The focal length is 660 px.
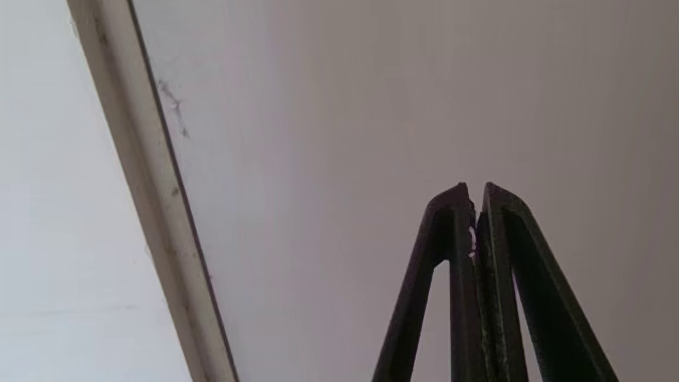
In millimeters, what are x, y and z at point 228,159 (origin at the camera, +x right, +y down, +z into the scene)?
(-96, -27, 594)

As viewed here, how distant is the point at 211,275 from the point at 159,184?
10.5 cm

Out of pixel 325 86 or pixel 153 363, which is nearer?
pixel 325 86

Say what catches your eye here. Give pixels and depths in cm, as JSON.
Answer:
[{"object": "plain white panel", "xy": [427, 13], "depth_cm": 52.5}]

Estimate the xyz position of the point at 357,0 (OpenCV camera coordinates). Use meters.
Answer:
(0.015, -0.149, 0.526)

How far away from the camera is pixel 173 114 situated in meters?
0.578

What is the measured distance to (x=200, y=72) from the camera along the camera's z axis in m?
0.560

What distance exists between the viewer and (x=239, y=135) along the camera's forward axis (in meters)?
0.583

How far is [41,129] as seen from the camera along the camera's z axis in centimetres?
56.0

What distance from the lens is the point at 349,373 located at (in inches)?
27.63

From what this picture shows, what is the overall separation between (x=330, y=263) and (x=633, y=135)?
30.5 centimetres

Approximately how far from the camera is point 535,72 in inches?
21.13

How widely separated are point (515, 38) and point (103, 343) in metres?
0.483

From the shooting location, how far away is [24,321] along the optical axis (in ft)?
2.152

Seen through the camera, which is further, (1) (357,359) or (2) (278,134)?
(1) (357,359)

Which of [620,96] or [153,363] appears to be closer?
[620,96]

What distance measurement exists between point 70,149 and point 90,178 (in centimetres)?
2.9

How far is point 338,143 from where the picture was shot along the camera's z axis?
58.0 centimetres
